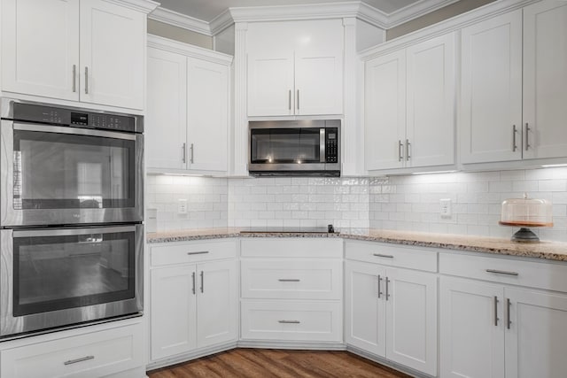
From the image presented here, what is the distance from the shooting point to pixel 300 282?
126 inches

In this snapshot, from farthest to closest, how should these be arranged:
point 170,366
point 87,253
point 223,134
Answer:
point 223,134
point 170,366
point 87,253

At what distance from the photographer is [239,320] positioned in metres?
3.25

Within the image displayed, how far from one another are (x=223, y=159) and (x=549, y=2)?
2.44 m

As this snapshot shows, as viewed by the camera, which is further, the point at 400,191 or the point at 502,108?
the point at 400,191

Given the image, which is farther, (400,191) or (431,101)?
(400,191)

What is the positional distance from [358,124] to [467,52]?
3.19 ft

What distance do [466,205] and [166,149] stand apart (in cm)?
227

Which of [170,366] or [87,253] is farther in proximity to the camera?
[170,366]

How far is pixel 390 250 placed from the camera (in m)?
2.83

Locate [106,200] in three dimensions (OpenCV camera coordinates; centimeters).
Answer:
(-105, 7, 248)

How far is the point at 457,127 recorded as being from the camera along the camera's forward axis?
2803mm

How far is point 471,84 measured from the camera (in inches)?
107

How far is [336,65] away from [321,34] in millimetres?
296

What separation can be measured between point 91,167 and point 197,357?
5.19 ft

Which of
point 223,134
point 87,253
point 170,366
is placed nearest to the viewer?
point 87,253

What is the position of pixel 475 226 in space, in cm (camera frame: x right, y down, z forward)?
(137, 27, 300)

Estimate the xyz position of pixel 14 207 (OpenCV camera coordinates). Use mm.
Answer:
(-1398, 97, 2180)

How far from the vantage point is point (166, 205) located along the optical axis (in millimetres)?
3486

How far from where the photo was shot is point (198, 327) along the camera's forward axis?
3037 mm

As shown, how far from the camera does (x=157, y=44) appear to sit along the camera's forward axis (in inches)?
123

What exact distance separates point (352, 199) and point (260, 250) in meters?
1.02

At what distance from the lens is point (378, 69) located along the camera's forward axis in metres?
3.31
